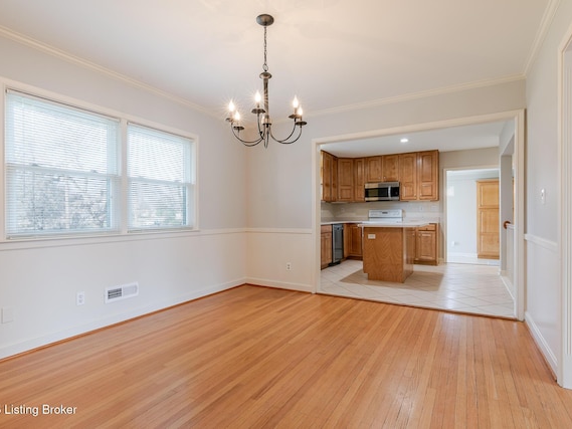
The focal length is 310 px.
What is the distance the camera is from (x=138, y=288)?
344 centimetres

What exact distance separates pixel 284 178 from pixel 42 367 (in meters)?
3.46

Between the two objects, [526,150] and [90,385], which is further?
[526,150]

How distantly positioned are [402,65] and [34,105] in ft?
11.1

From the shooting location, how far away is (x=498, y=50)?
2.78 meters

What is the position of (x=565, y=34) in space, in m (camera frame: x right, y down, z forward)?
(1.75, -1.13, 1.94)

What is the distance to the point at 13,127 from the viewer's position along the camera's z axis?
2528mm

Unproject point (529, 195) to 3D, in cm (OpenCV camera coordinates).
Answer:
(240, -19, 306)

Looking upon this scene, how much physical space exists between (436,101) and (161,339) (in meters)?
3.93

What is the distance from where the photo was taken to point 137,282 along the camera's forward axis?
3.43m

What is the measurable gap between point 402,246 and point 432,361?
2916 millimetres

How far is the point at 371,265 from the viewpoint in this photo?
534cm

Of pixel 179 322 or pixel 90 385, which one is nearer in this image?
pixel 90 385

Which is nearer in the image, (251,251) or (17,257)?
(17,257)

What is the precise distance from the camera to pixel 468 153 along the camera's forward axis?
6.76 metres

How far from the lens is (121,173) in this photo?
3.26 metres

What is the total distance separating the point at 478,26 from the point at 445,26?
255 millimetres

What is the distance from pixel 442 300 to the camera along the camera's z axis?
13.2ft

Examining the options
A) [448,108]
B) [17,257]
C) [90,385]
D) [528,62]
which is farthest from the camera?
[448,108]

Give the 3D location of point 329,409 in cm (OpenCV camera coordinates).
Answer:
(25, 113, 180)

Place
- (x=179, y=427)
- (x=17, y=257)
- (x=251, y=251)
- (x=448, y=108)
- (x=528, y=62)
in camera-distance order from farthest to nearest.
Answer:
1. (x=251, y=251)
2. (x=448, y=108)
3. (x=528, y=62)
4. (x=17, y=257)
5. (x=179, y=427)

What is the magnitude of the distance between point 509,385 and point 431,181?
17.7 ft

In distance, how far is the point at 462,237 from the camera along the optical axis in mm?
8594
